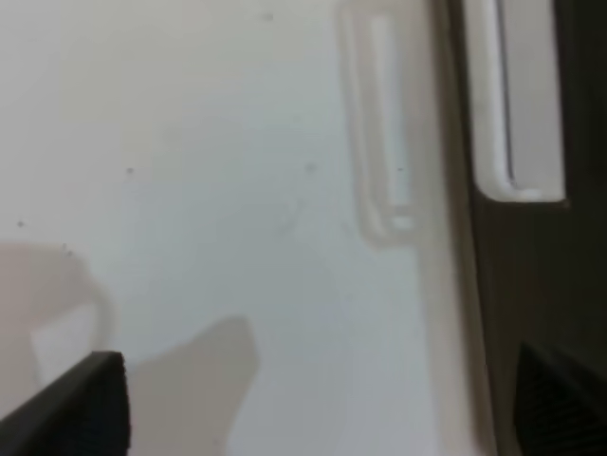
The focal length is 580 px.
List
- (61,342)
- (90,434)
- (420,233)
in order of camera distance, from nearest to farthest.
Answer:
1. (90,434)
2. (61,342)
3. (420,233)

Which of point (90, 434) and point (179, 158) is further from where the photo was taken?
point (179, 158)

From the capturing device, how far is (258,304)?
22.3 cm

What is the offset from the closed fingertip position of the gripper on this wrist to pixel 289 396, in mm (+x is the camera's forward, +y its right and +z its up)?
(109, -9, -36)

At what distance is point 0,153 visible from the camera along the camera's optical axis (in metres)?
0.18

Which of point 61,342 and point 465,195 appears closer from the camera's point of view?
point 61,342

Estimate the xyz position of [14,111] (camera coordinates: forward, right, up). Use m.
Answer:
(0.182, -0.091, 0.037)

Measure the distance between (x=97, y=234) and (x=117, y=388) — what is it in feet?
0.30

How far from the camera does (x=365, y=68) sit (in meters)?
0.25

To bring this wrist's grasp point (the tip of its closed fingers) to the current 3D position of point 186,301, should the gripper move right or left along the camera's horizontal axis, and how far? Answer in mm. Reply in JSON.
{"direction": "left", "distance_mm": 45}

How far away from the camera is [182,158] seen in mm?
209

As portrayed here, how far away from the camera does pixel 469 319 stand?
278mm

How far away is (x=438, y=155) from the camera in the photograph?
268mm

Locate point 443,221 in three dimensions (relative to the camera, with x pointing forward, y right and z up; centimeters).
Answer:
(26.9, 6.4, 0.3)

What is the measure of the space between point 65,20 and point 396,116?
136 millimetres

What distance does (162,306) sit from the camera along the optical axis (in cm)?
20.4

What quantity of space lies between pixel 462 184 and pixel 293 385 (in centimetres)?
12.3

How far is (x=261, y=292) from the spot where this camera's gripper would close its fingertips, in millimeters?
105

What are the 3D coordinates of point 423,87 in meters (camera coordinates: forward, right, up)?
(0.263, 0.053, 0.064)

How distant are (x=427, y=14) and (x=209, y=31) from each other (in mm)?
104

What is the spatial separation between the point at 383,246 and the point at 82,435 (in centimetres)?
17.1

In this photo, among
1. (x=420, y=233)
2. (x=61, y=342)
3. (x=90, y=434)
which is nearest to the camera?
(x=90, y=434)

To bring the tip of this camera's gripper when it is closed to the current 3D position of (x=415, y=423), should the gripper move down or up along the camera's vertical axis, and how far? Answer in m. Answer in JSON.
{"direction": "down", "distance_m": 0.058}

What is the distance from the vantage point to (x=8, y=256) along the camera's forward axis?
18.1 cm

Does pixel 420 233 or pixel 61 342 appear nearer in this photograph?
pixel 61 342

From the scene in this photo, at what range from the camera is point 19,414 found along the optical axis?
0.09 m

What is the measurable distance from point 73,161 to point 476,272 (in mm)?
185
